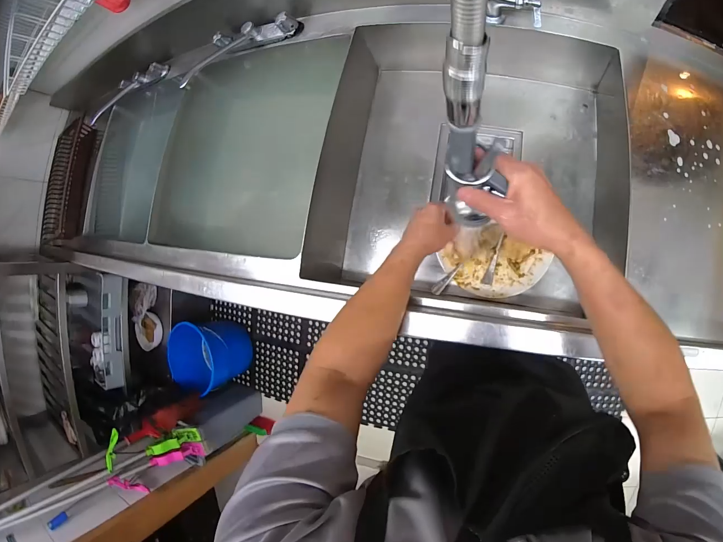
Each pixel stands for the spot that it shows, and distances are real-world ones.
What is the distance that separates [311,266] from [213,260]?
22.0cm

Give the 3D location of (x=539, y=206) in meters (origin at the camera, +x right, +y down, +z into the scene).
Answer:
(0.170, -0.066, 0.296)

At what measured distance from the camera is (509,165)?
1.015 ft

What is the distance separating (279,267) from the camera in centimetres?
62.2

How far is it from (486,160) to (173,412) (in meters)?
1.493

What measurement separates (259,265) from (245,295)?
0.068 metres

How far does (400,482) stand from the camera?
0.228m

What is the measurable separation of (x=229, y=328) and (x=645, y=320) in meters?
1.706

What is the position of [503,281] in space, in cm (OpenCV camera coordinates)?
(29.1, 2.0, 66.1)

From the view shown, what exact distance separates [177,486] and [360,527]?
4.341 feet

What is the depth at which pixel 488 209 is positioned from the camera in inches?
13.12

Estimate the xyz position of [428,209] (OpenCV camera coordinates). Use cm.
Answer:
(10.3, -9.7, 51.9)

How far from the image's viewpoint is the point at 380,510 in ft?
0.661

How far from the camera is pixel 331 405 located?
324 mm

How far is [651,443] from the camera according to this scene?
20.1cm

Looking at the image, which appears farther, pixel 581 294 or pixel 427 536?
pixel 581 294

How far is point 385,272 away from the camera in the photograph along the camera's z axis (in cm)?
45.5

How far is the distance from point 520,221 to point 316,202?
41.3 cm

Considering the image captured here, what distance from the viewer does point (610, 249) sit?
1.695 feet
